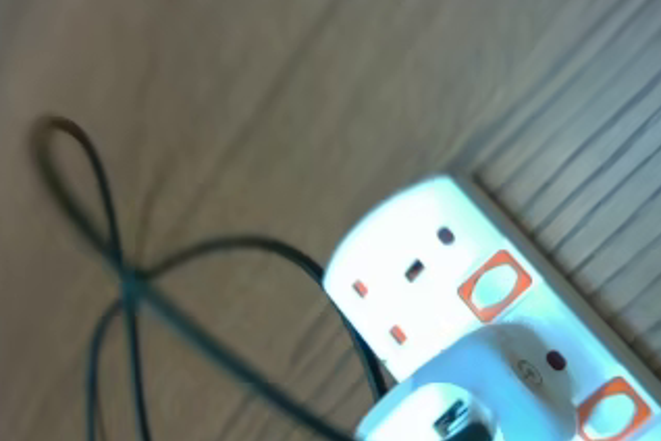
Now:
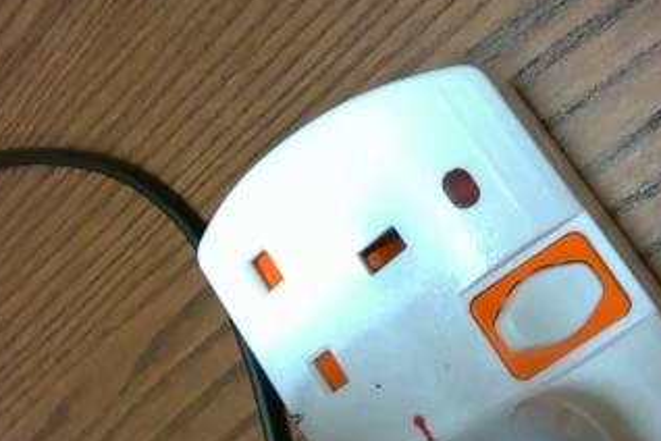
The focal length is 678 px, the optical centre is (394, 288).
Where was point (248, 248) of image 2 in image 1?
[350, 279]
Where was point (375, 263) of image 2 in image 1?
[411, 277]
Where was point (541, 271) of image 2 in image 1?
[487, 270]
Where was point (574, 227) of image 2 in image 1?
[501, 247]
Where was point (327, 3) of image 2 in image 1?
[375, 144]
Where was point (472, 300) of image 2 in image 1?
[458, 289]
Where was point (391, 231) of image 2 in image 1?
[417, 261]
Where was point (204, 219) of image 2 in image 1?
[323, 267]
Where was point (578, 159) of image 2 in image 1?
[511, 210]
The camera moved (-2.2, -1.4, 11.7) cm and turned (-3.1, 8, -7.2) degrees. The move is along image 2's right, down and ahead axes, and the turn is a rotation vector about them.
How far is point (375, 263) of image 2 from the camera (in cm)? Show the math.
Same point in image 1: (411, 277)
Lens distortion: small
With the camera's turn undone = (411, 277) rotated by (3.1, -8, 7.2) degrees = (320, 236)
Disparity in x = 320 - 375 = -55 px
Pixels from centre = 320 - 394 = -74 px
Depth = (focal length * move right - pixels from centre * move ahead) / disparity = (678 * (-2.2) - (-74) * 11.7) / (-55) = (-1491.6 - (-865.8)) / (-55) = -625.8 / (-55) = 11.4 cm
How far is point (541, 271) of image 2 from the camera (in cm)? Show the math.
Same point in image 1: (487, 270)
Lens distortion: small
With the camera's turn undone = (487, 270) rotated by (3.1, -8, 7.2) degrees = (396, 239)
Disparity in x = 396 - 541 = -145 px
Pixels from centre = 396 - 394 = 2 px
Depth = (focal length * move right - pixels from centre * move ahead) / disparity = (678 * (-2.2) - 2 * 11.7) / (-145) = (-1491.6 - 23.4) / (-145) = -1515 / (-145) = 10.4 cm
